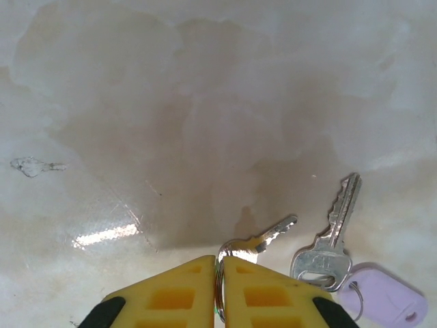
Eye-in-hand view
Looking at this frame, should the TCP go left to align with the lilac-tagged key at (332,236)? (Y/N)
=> N.
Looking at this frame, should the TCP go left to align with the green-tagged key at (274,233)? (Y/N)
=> N.
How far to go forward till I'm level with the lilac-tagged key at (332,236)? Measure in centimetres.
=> 1.4 cm.
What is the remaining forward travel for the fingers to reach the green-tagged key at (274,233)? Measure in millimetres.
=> 14 mm.
